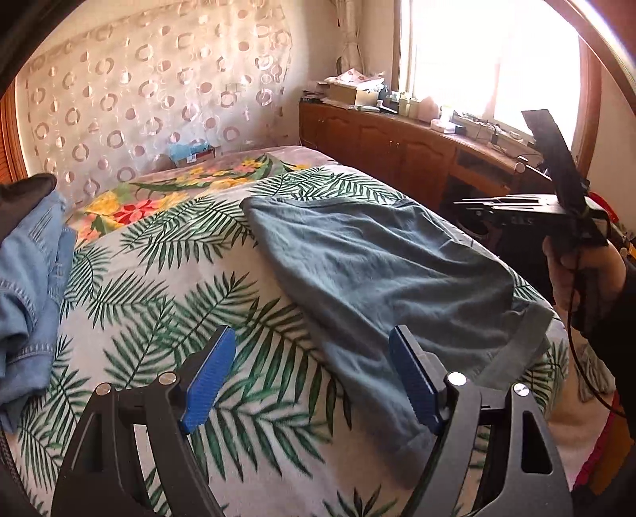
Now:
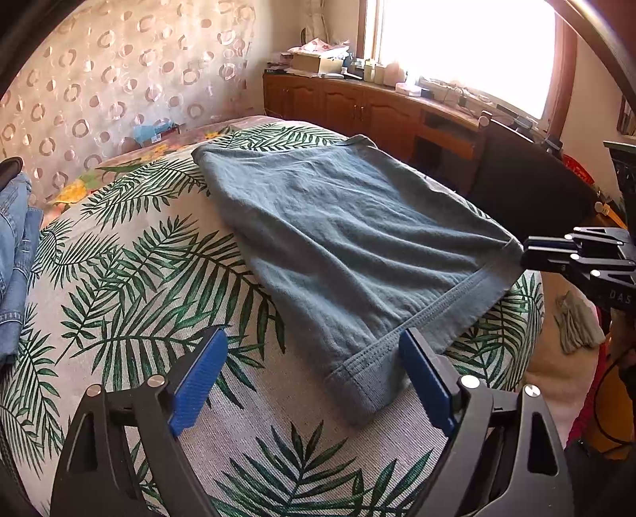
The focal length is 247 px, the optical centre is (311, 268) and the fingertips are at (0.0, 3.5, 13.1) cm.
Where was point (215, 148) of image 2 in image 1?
[266, 203]
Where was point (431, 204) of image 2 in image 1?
[471, 273]
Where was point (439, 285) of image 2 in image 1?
[478, 362]
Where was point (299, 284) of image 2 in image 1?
[364, 368]
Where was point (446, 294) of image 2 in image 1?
[483, 371]
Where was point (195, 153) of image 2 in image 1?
[245, 204]
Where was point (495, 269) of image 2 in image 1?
[524, 339]
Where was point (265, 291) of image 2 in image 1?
[332, 369]
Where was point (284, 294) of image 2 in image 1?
[350, 375]
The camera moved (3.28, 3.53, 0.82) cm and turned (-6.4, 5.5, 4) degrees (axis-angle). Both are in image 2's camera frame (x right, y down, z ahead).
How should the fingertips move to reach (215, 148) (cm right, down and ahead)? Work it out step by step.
Match in image 1: (266, 203)
Lens distortion: too large to triangulate
Estimated depth ≈ 23.8 cm
Right of the camera ≈ -10.8 cm
Down from the camera ≈ -13.5 cm
Offset = (right, down, depth) − fingertips = (-10.8, -13.5, 23.8) − (0.0, 3.5, 13.1) = (-10.8, -17.0, 10.7) cm
Is that point where the fingertips would close? no
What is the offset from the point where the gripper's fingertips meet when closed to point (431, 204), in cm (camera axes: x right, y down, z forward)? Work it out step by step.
Match in image 1: (471, 273)
Lens distortion: too large to triangulate
Estimated depth ≈ 20.6 cm
Right of the camera ≈ 11.2 cm
Down from the camera ≈ -6.1 cm
Offset = (right, down, depth) − fingertips = (11.2, -6.1, 20.6) − (0.0, 3.5, 13.1) = (11.2, -9.6, 7.5) cm
Is that point where the fingertips would close? no
